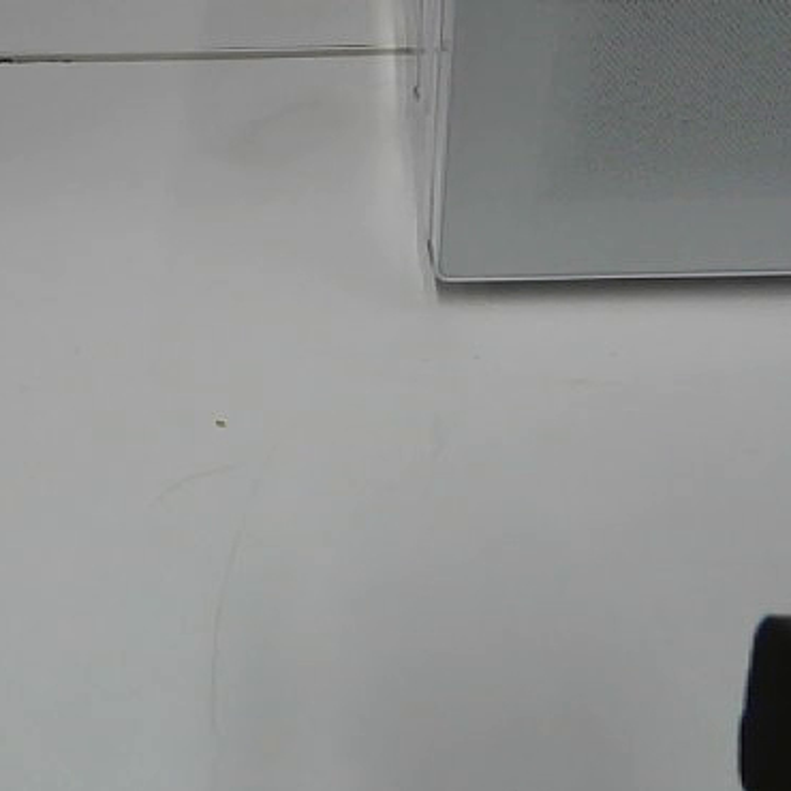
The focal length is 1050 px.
Operator: how far ahead along the gripper direction is the microwave near [599, 137]
Reply in plain English.
Robot: Counting only the direction the gripper points, the microwave near [599, 137] is ahead of the jaw tips by 38.5 centimeters.
Operator: How far must the end effector travel sideways and vertically to aim directly at the microwave near [599, 137]? Reply in plain English.
Robot: The lateral and vertical move bringing the gripper in line with the microwave near [599, 137] is 12.5 centimeters to the right and 4.2 centimeters up.
